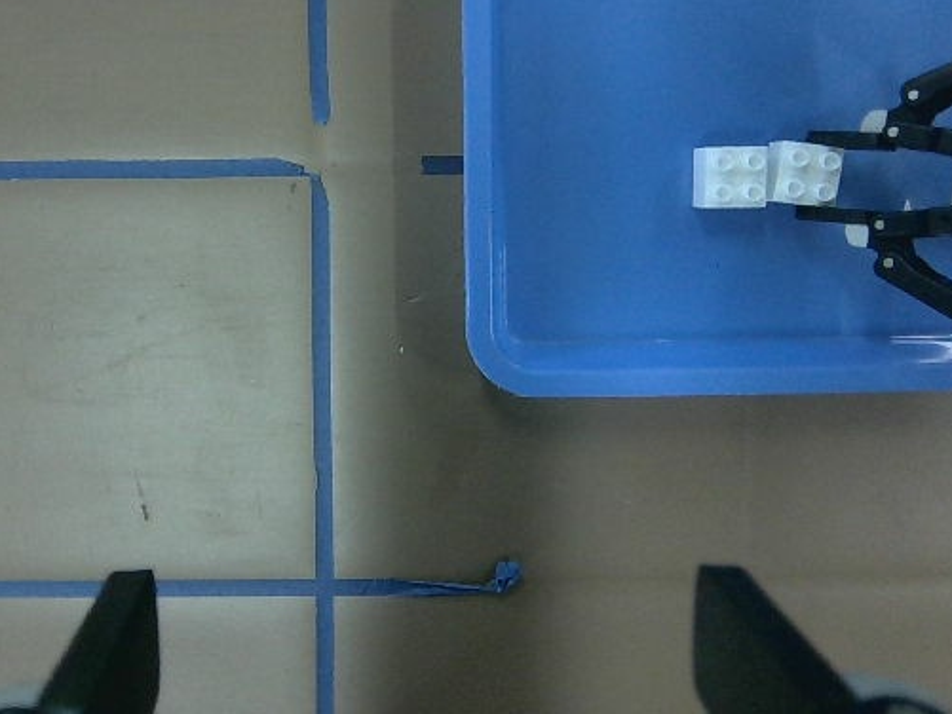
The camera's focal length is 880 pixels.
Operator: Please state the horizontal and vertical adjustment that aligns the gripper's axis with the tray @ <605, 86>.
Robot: 0.117 m to the right and 0.116 m up
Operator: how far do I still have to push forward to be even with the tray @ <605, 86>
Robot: 0.336 m
